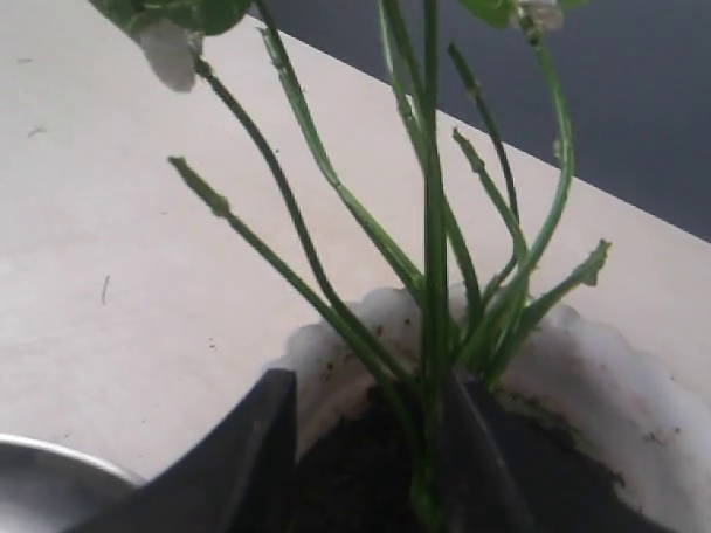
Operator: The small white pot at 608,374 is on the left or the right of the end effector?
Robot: right
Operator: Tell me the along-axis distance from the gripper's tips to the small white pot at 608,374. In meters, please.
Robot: 0.043
